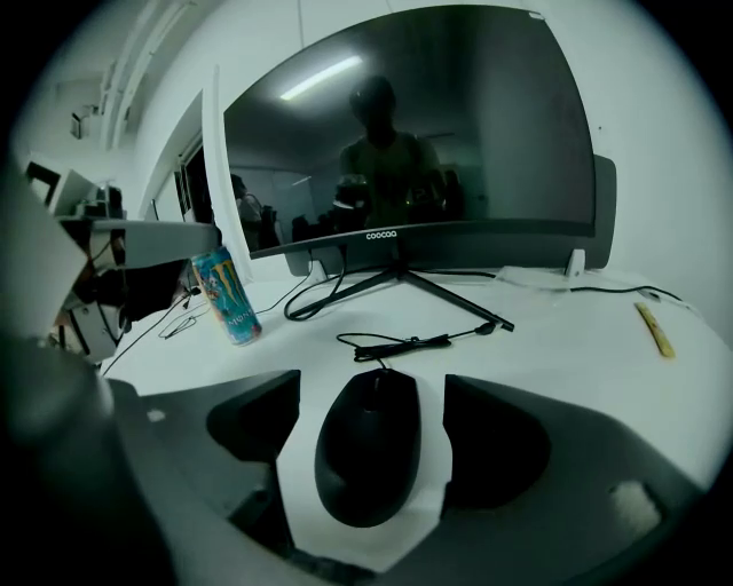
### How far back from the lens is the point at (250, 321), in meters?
0.225 m

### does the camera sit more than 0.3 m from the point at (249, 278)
yes

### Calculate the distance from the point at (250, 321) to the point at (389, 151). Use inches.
11.9 in

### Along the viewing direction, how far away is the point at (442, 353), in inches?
6.5 in

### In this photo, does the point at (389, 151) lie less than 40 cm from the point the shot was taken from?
yes

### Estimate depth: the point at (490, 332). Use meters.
0.173 m

